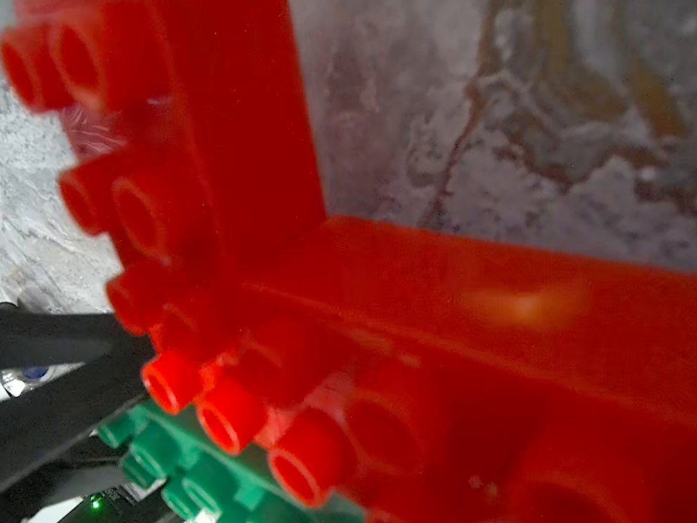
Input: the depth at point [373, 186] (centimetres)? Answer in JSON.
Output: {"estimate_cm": 8.6}
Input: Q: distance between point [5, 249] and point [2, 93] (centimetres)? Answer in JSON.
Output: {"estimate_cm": 13.1}
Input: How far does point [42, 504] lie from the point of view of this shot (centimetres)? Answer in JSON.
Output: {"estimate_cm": 13.0}
